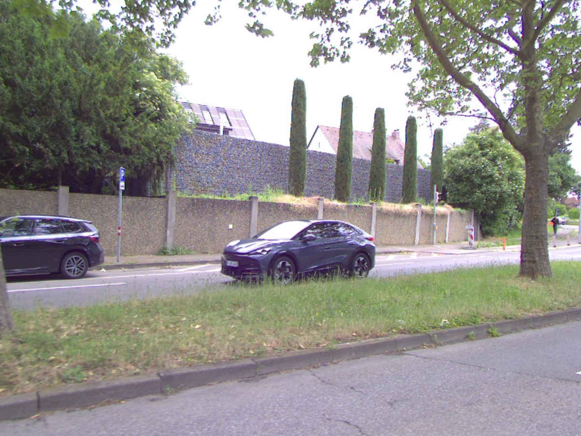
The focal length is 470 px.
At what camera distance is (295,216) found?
2215 centimetres

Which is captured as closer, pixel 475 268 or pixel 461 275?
pixel 461 275

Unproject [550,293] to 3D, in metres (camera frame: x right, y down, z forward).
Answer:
(4.68, 1.32, 9.04)

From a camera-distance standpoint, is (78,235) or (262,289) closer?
(262,289)

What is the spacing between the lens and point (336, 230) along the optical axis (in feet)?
42.8

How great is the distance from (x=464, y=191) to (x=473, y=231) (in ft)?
9.75

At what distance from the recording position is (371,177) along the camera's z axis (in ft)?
96.0

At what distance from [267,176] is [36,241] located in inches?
589

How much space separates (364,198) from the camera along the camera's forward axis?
3076cm

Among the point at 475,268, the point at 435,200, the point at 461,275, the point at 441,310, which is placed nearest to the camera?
the point at 441,310

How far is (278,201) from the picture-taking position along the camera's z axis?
2131cm

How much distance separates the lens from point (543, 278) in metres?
10.7

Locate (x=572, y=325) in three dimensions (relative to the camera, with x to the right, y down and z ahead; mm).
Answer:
(4133, 1521, 7397)

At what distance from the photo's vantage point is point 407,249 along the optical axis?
24.8 meters

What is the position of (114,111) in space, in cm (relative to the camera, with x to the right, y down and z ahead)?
(-598, -349, 1561)

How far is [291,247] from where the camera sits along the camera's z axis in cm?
1149

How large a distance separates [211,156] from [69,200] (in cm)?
825

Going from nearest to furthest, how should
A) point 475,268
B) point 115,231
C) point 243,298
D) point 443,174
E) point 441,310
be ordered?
1. point 441,310
2. point 243,298
3. point 475,268
4. point 115,231
5. point 443,174

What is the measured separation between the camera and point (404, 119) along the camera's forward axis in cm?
3177

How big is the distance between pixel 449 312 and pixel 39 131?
514 inches

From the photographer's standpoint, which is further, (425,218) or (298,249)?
(425,218)

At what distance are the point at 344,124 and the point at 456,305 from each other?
66.7ft

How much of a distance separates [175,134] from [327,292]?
1410 centimetres
